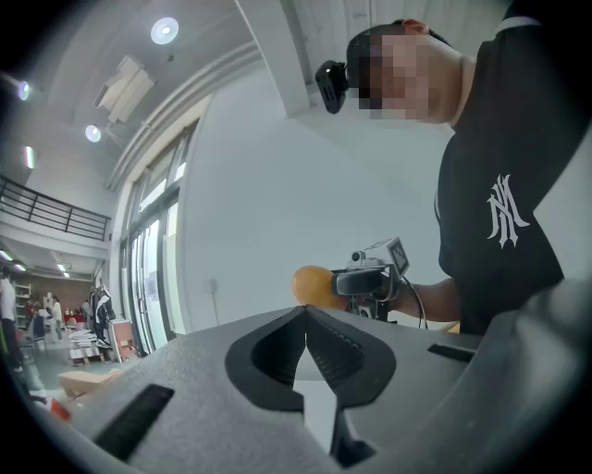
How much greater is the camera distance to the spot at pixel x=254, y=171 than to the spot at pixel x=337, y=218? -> My estimate is 19.3 centimeters.
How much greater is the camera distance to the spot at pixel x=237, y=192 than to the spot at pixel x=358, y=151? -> My estimate is 13.8 centimeters.
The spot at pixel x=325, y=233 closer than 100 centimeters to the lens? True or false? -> true
